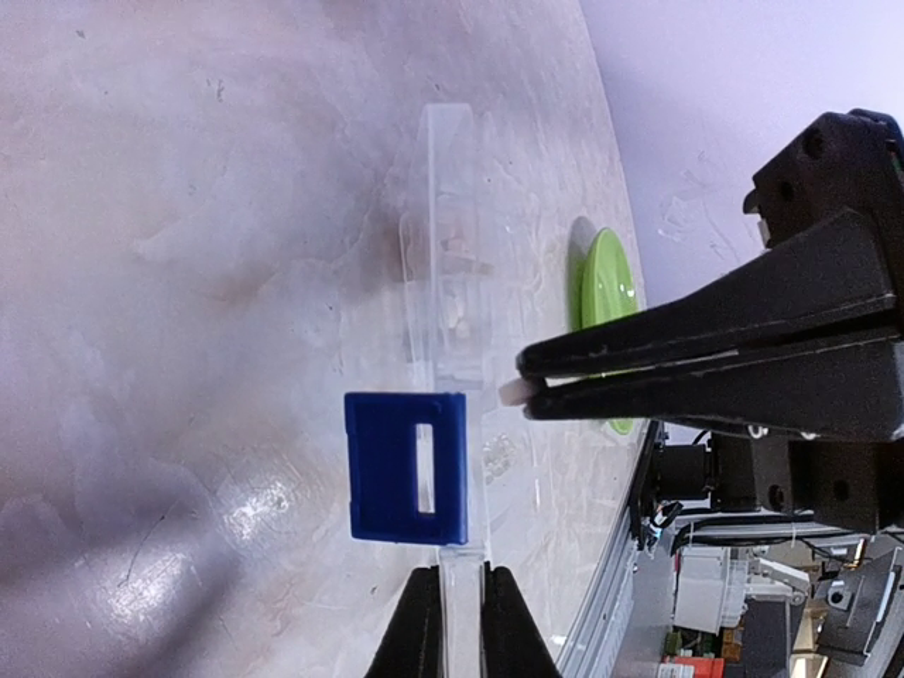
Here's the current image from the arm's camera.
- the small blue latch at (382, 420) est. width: 18 millimetres
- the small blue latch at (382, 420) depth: 77 millimetres
